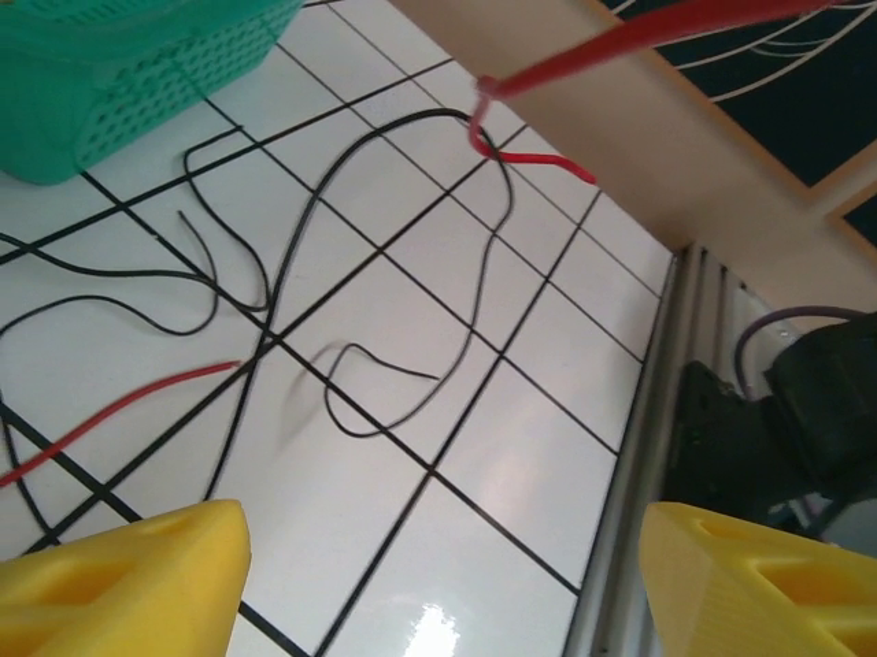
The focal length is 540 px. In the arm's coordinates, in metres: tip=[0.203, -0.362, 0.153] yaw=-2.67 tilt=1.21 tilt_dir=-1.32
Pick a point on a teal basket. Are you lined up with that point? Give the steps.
Teal basket: pixel (126, 51)
Going straight down, the gripper lands at: (239, 652)
Offset right in the image ≈ -0.099 m
Offset up in the image ≈ 0.150 m
Image right, in the arm's axes = (cos(yaw), sin(yaw)) = (cos(-2.67), sin(-2.67)) = (-0.891, -0.454)
Image up, in the arm's axes = (-sin(yaw), cos(yaw)) = (0.454, -0.891)
Move = offset right × image right + offset up × image up = -0.099 × (-0.891, -0.454) + 0.150 × (0.454, -0.891) = (0.156, -0.089) m
Target = tip + move = (0.203, -0.362) + (0.156, -0.089) = (0.359, -0.451) m
Distance to move = √(0.156² + (-0.089)²) = 0.180 m
Lined up (within 0.02 m)? 0.180 ≥ 0.02, so no
